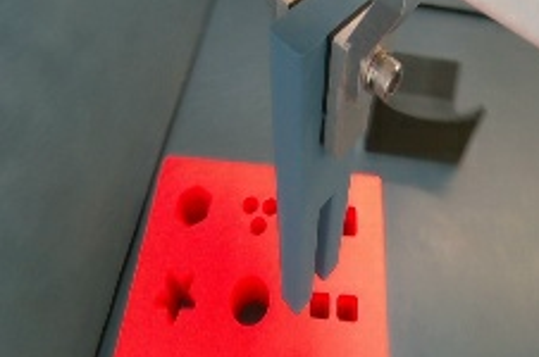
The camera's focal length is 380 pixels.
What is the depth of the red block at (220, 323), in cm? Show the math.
Physical size ~ 22.4 cm
Edges: (125, 323), (385, 323)
Apparent size = 385 - 125 = 260 px
Depth = focal length * physical size / apparent size = 380 * 22.4 / 260 = 32.7 cm
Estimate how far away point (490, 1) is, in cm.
7.2
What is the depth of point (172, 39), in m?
0.502
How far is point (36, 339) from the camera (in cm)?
31.3
